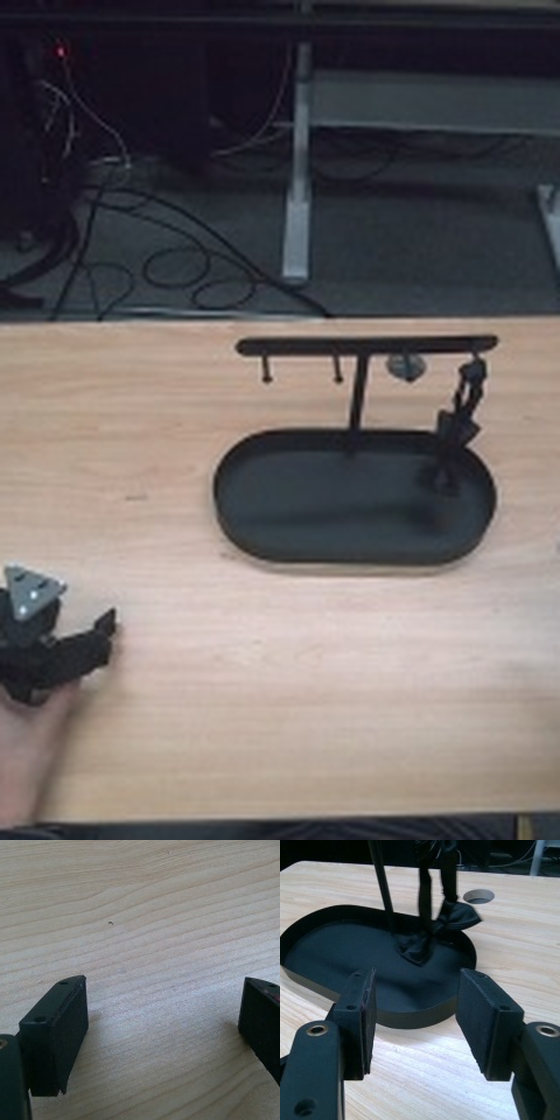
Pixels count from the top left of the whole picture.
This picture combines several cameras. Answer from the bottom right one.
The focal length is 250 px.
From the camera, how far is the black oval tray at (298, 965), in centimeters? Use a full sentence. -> The range from the camera to the black oval tray at (298, 965) is 35.7 centimeters.
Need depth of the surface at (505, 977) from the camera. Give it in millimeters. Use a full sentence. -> From where the picture was taken, the surface at (505, 977) is about 299 millimeters away.
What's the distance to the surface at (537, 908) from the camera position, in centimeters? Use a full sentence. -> From where the picture was taken, the surface at (537, 908) is about 38.3 centimeters away.
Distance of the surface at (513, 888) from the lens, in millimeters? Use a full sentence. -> The surface at (513, 888) lies at roughly 429 millimeters from the camera.
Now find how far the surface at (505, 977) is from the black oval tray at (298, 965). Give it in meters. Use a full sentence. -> The 3D distance between the black oval tray at (298, 965) and the surface at (505, 977) comes to 0.282 meters.
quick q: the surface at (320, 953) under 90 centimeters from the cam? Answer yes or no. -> Yes
